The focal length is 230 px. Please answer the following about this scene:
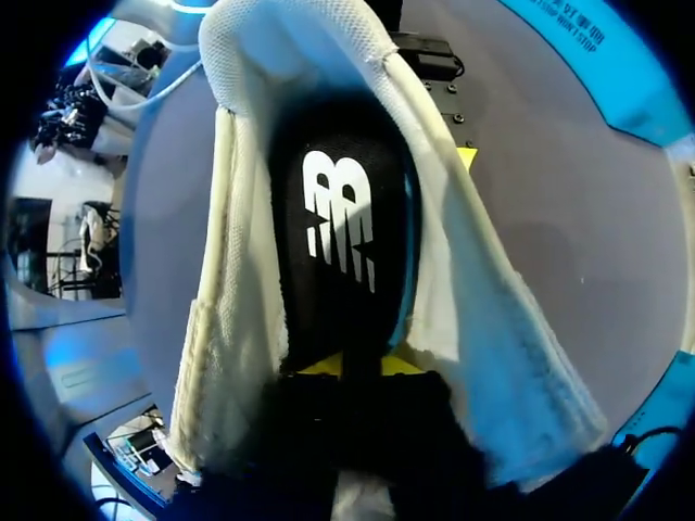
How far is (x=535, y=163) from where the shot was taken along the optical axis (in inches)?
4.61

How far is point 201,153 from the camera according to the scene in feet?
0.51

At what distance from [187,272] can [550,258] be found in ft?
0.93

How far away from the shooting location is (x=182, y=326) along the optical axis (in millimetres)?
158

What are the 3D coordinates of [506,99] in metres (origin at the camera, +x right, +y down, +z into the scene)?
(0.115, -0.134, 0.118)

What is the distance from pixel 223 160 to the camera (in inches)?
2.03

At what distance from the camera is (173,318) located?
0.525 feet

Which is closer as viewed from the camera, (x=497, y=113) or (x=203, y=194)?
(x=497, y=113)

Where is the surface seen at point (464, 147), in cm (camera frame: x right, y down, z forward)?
(4.7, -5.5, 8.8)

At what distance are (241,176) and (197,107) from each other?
0.780 ft

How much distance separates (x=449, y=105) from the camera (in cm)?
8.8

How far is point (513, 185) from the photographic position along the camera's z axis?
0.396ft

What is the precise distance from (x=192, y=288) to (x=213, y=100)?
19.6 cm

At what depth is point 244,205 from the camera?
60 millimetres

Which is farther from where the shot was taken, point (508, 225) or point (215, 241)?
point (508, 225)

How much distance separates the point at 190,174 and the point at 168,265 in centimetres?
8.9

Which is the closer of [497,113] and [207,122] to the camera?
[497,113]

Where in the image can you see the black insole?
(342, 227)
